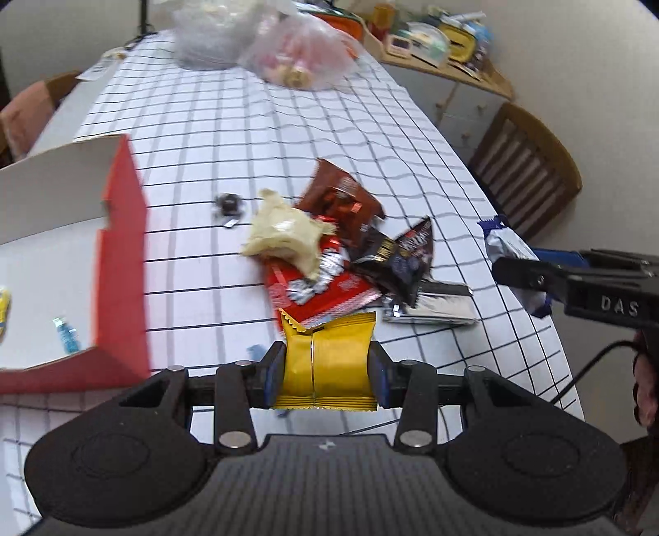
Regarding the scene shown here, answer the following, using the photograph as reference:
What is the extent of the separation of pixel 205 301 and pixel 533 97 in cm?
118.3

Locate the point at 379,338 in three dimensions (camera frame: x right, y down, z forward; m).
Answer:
(0.052, 0.061, 0.288)

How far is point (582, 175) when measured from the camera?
2.226 ft

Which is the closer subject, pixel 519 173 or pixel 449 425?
pixel 449 425

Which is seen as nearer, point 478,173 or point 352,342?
point 352,342

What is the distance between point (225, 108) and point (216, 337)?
388 mm

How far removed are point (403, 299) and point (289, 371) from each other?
0.174 meters

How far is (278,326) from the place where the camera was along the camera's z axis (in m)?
0.274

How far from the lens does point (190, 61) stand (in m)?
0.499

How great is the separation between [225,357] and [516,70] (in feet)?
4.184

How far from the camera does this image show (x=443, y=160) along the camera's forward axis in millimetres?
482

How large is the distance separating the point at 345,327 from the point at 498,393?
0.083 meters

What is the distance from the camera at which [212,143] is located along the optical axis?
0.389 metres

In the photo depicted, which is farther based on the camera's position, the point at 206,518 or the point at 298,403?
the point at 298,403

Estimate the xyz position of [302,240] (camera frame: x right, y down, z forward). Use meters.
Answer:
(-0.019, -0.028, 0.249)

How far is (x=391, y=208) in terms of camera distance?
38.5 centimetres

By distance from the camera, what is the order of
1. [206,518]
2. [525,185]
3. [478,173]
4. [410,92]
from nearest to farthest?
1. [206,518]
2. [410,92]
3. [525,185]
4. [478,173]

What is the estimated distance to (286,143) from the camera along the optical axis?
415 mm

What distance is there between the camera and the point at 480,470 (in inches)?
1.82

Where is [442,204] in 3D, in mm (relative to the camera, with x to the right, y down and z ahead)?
(166, -100, 409)

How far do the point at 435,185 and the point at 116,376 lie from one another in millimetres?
457

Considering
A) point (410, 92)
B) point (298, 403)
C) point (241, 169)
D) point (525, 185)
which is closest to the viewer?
point (298, 403)

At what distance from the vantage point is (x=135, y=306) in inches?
8.69
